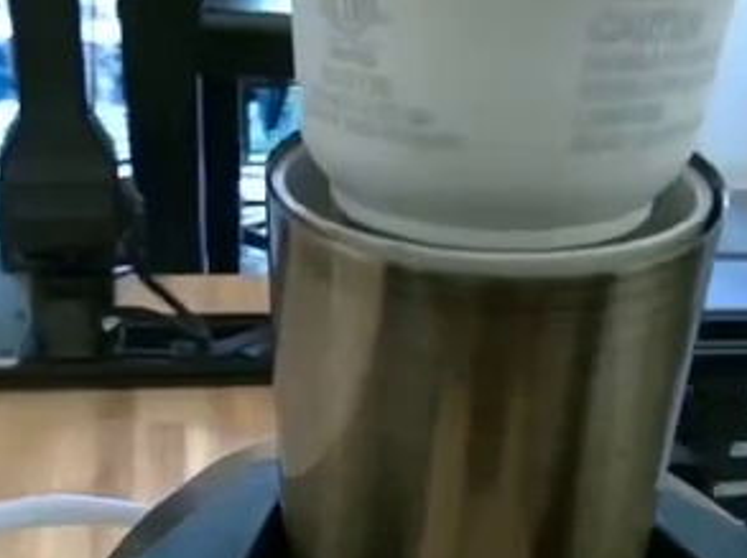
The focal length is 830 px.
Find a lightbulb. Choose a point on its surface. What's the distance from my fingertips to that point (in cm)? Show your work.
Where the fingertips would meet: pixel (430, 506), depth: about 11.0 cm
Lightbulb: pixel (513, 19), depth: about 5.4 cm
Forward = object depth - fingertip depth = 5.4 - 11.0 = -5.6 cm
Right of the fingertips: about 0.0 cm
Down from the fingertips: about -4.1 cm
Distance = sqrt(forward^2 + right^2 + down^2) = sqrt((-5.6)^2 + 0.0^2 + (-4.1)^2) = 6.9 cm
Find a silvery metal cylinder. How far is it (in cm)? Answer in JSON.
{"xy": [485, 365], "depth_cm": 6.4}
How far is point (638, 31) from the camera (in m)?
0.06
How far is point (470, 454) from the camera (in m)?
0.07
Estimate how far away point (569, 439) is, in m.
0.07
